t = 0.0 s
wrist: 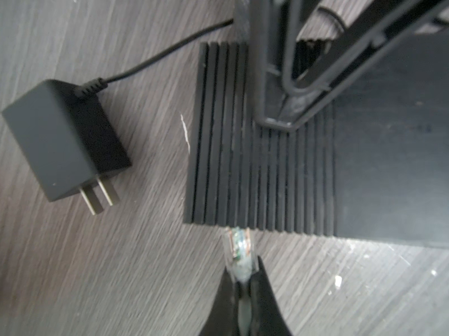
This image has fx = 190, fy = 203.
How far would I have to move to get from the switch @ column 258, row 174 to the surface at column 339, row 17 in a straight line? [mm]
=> 81 millimeters
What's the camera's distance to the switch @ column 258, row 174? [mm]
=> 70 millimeters
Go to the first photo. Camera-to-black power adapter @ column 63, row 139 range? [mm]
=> 102 millimeters
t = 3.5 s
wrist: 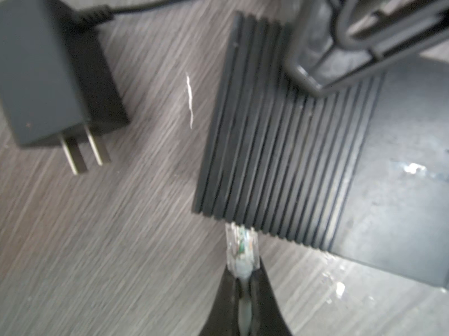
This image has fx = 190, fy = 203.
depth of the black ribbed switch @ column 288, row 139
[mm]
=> 61 millimeters
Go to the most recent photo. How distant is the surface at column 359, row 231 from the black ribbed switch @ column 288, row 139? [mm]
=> 41 millimeters
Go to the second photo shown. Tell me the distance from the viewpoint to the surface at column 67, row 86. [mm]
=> 79 millimeters
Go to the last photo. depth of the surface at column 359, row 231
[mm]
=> 64 millimeters
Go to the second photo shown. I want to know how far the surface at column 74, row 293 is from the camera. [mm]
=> 129 millimeters
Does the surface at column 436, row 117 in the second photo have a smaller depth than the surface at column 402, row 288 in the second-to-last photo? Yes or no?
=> Yes
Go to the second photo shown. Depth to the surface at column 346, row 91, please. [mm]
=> 58 millimeters
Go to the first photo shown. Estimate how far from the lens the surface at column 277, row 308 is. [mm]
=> 64 millimeters
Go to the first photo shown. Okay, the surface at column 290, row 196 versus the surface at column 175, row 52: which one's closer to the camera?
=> The surface at column 290, row 196
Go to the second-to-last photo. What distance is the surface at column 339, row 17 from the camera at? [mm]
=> 82 millimeters
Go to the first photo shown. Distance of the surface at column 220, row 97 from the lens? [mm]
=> 74 millimeters
